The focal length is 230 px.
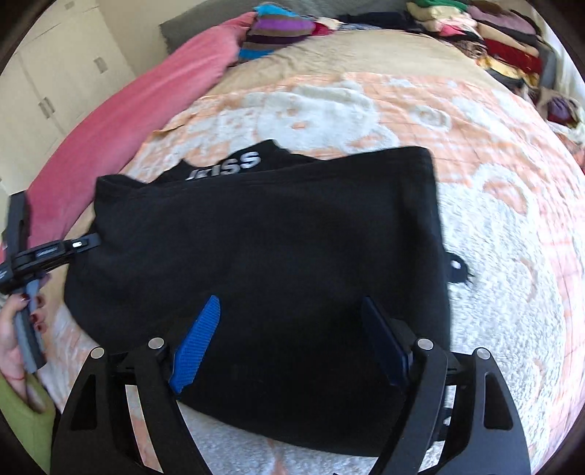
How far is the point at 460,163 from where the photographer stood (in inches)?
7.27

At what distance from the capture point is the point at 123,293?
16.4 cm

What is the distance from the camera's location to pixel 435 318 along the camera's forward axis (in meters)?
0.10

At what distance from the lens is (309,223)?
0.506 ft

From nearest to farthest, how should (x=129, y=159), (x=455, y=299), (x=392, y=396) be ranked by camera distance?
(x=392, y=396), (x=455, y=299), (x=129, y=159)

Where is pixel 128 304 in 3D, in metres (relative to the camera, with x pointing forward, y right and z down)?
(0.159, -0.147, 0.059)

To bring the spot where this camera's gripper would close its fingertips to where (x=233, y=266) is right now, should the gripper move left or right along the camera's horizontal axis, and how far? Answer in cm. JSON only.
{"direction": "left", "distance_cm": 4.2}

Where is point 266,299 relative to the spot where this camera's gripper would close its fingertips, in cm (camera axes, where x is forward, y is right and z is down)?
(0.7, -1.6, 0.1)

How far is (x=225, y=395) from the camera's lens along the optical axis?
0.11 meters

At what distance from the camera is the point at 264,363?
4.66 inches

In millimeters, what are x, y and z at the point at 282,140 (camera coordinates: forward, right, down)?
(272, -11, -129)

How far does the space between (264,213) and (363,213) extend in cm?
7.2

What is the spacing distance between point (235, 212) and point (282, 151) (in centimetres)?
9.3

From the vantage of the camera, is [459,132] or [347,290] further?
[459,132]

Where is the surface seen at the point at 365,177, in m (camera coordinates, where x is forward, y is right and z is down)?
(0.161, 0.058, -0.048)

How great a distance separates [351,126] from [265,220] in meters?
0.19

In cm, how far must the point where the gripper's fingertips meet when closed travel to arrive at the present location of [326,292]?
2.1

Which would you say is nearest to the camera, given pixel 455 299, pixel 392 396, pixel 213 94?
pixel 392 396

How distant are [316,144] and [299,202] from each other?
12.6 cm

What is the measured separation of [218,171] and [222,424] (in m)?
0.24

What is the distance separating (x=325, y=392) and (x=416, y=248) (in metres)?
0.10

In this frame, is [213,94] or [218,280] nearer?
[218,280]

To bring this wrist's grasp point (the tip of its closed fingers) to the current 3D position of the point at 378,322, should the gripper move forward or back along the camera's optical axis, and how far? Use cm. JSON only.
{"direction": "back", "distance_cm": 4.2}

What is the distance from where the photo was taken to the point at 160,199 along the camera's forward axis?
0.696ft

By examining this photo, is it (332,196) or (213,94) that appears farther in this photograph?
(213,94)

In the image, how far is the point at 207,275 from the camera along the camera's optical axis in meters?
0.16

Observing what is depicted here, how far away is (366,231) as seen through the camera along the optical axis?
0.459 feet
